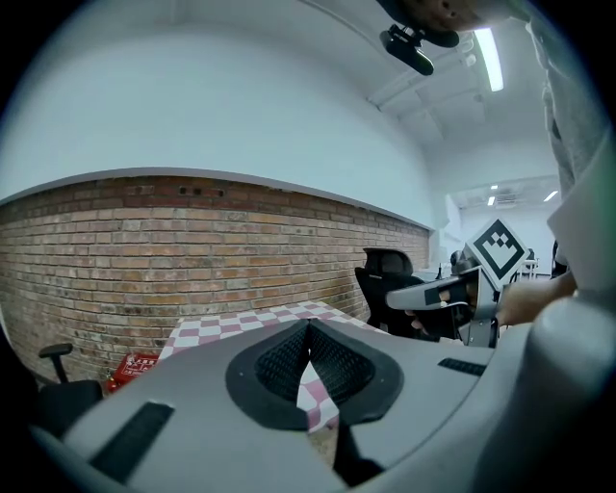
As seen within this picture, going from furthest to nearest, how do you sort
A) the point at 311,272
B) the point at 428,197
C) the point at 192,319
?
the point at 428,197 → the point at 311,272 → the point at 192,319

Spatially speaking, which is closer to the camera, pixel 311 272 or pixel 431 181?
pixel 311 272

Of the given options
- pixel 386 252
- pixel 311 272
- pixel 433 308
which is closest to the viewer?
pixel 433 308

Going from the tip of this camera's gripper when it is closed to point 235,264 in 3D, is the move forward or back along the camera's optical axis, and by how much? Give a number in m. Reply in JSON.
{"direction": "forward", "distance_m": 0.584}

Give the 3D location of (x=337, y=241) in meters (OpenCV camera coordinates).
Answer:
(0.221, -0.049, 1.033)

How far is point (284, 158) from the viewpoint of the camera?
27.19 inches

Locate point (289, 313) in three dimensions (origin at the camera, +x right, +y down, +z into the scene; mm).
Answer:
(-91, 344, 723)

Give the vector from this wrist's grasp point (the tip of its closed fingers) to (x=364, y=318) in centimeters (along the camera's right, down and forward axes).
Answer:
(51.0, 57.9, 107.6)

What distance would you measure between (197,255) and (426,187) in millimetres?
2980

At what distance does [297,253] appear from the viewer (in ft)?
2.864

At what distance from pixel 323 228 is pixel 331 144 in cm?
58.2

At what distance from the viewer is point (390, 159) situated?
4.138ft

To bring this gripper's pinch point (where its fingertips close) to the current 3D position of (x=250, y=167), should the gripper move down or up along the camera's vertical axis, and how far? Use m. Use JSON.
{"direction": "up", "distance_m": 0.433}

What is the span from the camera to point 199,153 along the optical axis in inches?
19.12

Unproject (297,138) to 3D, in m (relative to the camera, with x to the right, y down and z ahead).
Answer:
(-0.051, -0.642, 0.730)

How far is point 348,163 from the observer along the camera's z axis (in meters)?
0.935

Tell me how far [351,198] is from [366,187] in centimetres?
21.7

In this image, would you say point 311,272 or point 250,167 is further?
point 311,272

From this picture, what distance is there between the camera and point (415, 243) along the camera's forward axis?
5.902 feet

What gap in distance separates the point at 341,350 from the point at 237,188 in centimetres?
82.6

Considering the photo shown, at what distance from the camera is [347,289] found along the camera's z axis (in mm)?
1082

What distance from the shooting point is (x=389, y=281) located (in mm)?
722

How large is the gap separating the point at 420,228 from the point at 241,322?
2.534 meters

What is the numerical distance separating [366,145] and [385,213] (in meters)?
0.628

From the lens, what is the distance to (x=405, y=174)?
1.439 meters

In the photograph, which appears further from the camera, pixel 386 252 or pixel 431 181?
pixel 431 181

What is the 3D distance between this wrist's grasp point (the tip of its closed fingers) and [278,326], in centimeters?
3.4
